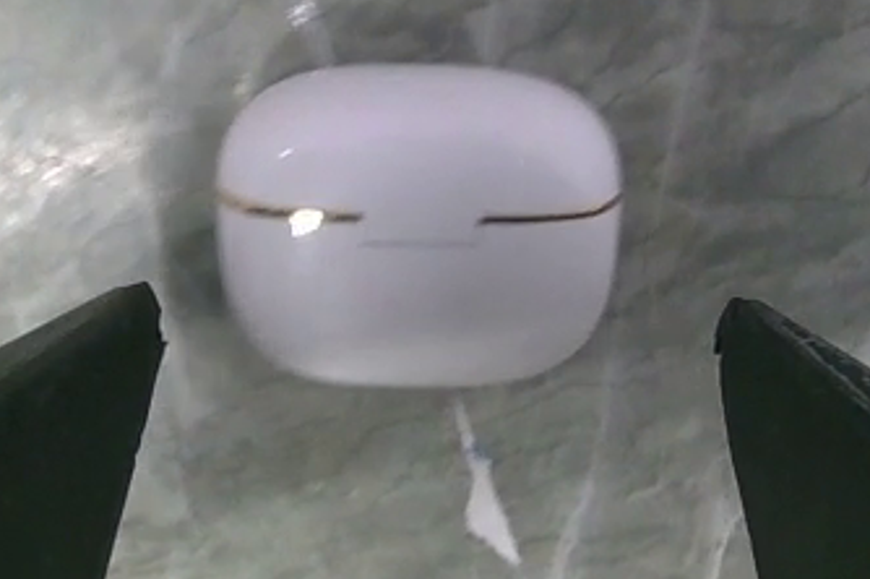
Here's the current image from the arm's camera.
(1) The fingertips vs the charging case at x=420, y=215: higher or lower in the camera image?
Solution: Lower.
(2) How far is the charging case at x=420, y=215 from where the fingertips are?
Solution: ~2.6 cm.
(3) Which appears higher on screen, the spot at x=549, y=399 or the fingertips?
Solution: The fingertips.
